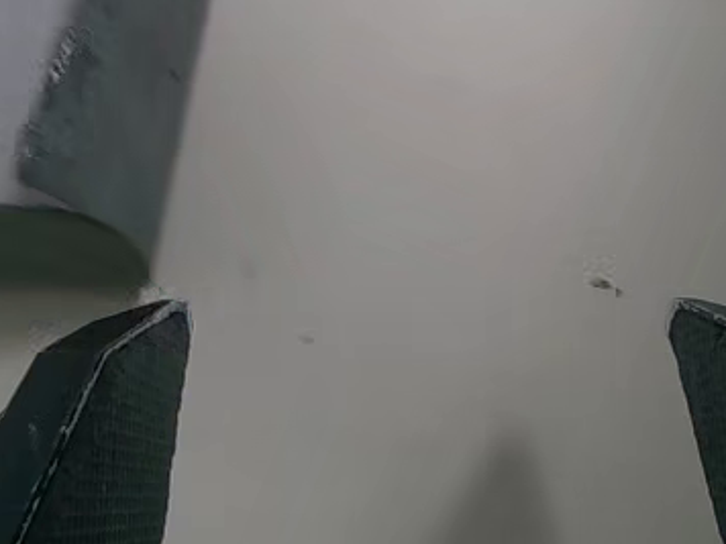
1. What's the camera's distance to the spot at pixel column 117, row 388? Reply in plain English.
The estimated depth of the spot at pixel column 117, row 388 from the camera is 0.077 m.
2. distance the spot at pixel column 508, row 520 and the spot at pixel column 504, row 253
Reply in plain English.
The direct distance between the spot at pixel column 508, row 520 and the spot at pixel column 504, row 253 works out to 0.044 m.
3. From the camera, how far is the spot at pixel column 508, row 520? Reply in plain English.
From the lens, the spot at pixel column 508, row 520 is about 0.120 m away.
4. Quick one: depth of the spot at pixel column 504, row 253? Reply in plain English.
Looking through the camera, the spot at pixel column 504, row 253 is about 0.137 m away.
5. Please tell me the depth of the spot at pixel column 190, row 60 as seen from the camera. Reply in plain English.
The spot at pixel column 190, row 60 sits 0.159 m from the camera.
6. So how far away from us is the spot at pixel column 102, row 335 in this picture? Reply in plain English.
The estimated depth of the spot at pixel column 102, row 335 from the camera is 0.083 m.
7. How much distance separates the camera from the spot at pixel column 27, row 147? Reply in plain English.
In camera coordinates, the spot at pixel column 27, row 147 has a depth of 0.116 m.
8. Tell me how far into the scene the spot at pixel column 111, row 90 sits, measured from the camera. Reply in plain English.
The z-distance from the camera to the spot at pixel column 111, row 90 is 0.131 m.
